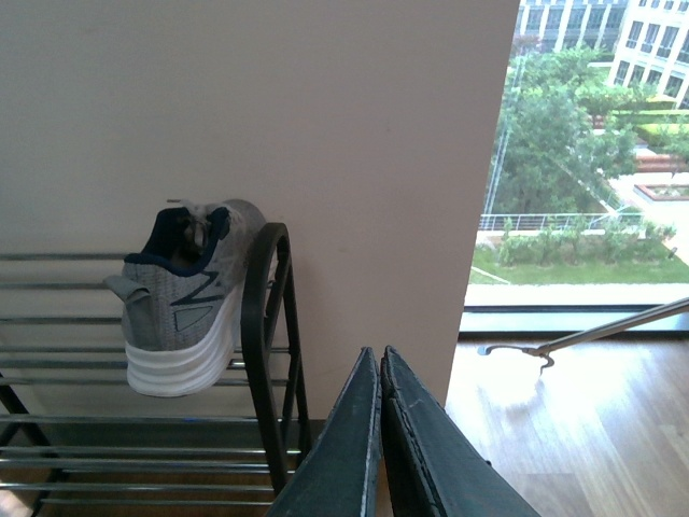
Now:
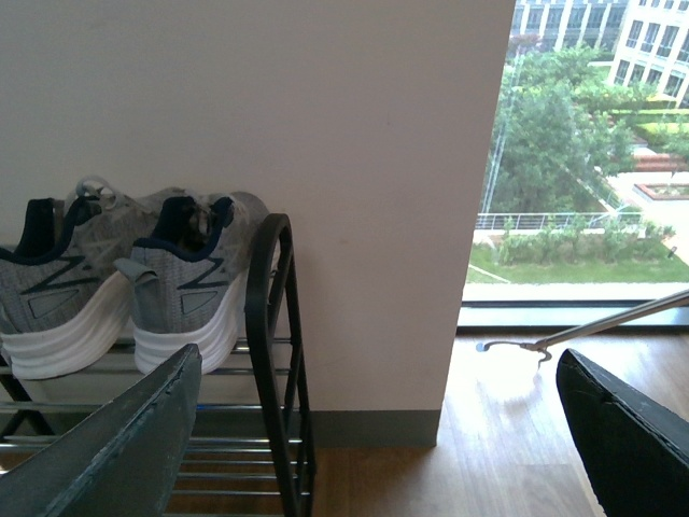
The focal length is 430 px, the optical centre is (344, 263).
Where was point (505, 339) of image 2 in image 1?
[507, 344]
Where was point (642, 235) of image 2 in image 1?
[642, 236]
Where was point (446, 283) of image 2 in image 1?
[448, 288]
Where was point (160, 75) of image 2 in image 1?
[153, 81]
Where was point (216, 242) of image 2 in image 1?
[211, 255]
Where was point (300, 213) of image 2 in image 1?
[299, 221]
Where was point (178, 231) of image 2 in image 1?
[171, 244]
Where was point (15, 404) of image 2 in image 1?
[10, 417]
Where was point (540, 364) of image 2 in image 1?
[543, 370]
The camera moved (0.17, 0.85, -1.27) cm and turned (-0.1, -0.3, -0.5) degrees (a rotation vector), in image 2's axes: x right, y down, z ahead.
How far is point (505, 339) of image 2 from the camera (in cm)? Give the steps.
Match in image 1: (507, 344)
Lens distortion: small
Without the rotation = (507, 344) rotated by (0.1, 0.3, 0.5) degrees = (509, 345)
Disparity in y = 345 − 339 = 6 px, too small to triangulate
Depth by eye ≈ 105.6 cm
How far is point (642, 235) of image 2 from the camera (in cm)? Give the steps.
Match in image 1: (642, 236)
Lens distortion: small
Without the rotation = (642, 236) rotated by (0.1, 0.3, 0.5) degrees = (646, 238)
Disparity in x = 646 − 642 = 4 px, too small to triangulate
Depth by eye ≈ 101.9 cm
